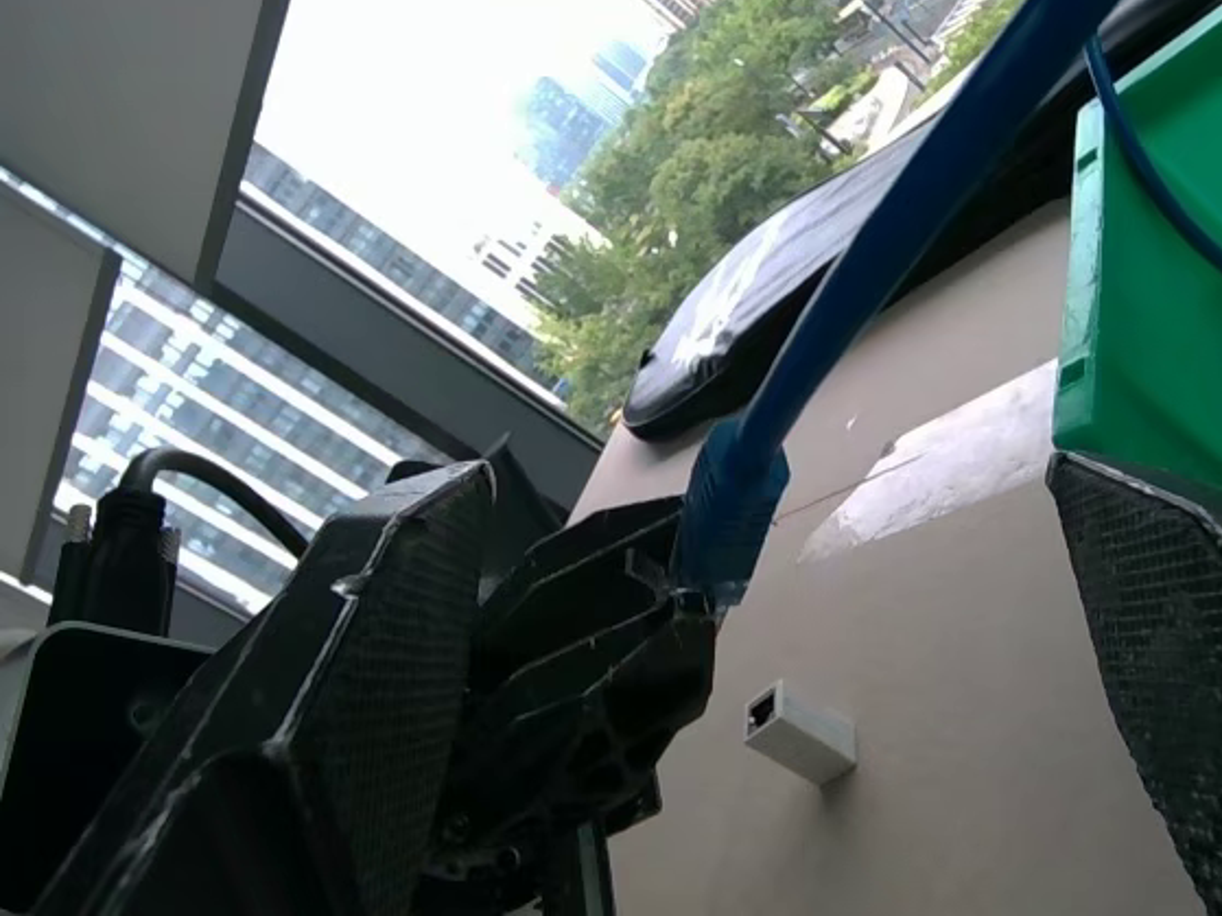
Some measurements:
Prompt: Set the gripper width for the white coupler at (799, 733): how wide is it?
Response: ~1.0 in

